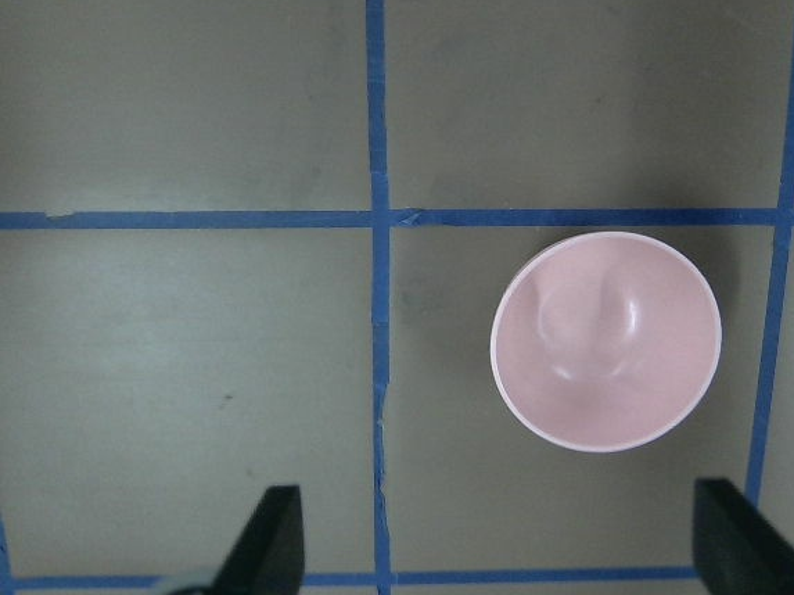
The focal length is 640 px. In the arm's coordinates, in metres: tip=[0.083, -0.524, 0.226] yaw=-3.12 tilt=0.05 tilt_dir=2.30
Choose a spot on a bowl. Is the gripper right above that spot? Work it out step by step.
Bowl: at (604, 341)
Going straight down, the gripper lands at: (456, 308)
Gap right in the image: about 0.089 m
Gap up in the image: about -0.023 m
Image right, in the arm's axes = (cos(yaw), sin(yaw)) = (cos(-3.12), sin(-3.12)) = (-1.000, -0.022)
Image up, in the arm's axes = (-sin(yaw), cos(yaw)) = (0.022, -1.000)
Move = gap right * image right + gap up * image up = 0.089 * (-1.000, -0.022) + (-0.023) * (0.022, -1.000) = (-0.090, 0.021) m
New position = tip + move = (0.083, -0.524) + (-0.090, 0.021) = (-0.007, -0.503) m
Length of the move = sqrt((-0.090)^2 + 0.021^2) = 0.092 m
Lined up (within 0.02 m)? 0.092 >= 0.02, so no
